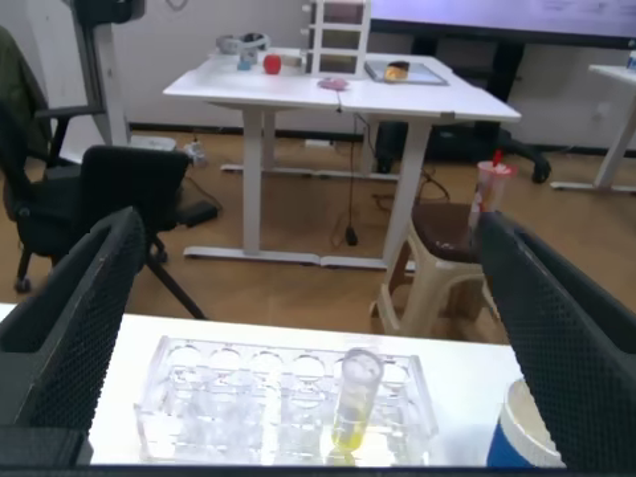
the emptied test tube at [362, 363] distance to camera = 31.7 cm
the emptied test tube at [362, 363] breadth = 2.6 cm
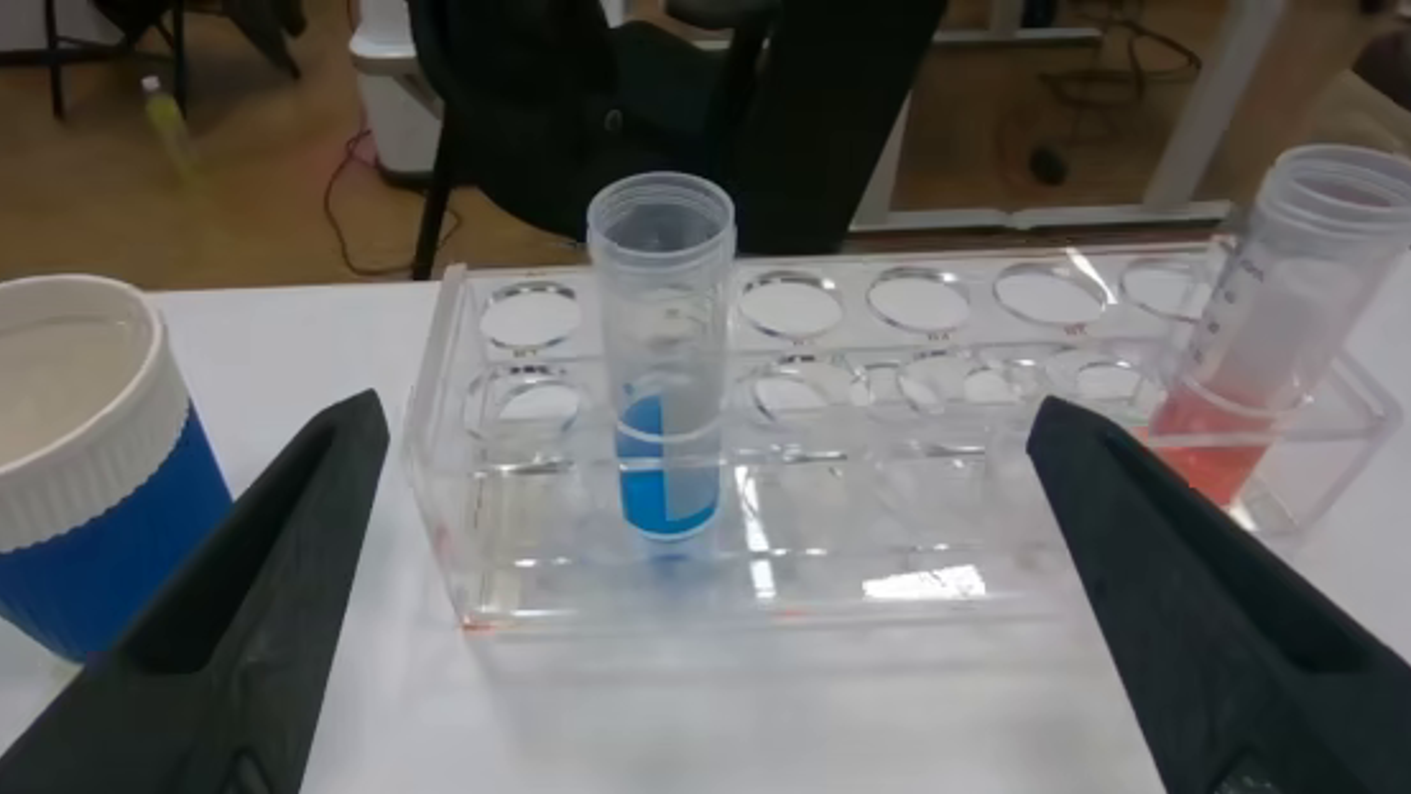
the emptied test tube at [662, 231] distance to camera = 17.4 cm
